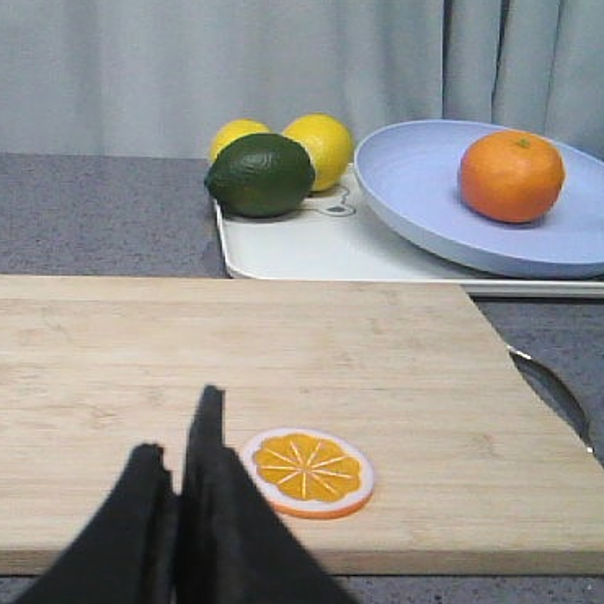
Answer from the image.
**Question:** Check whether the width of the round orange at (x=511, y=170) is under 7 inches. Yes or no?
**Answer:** Yes.

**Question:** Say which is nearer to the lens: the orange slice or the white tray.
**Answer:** The orange slice.

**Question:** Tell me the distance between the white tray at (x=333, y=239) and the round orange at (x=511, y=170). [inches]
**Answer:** About 5.4 inches.

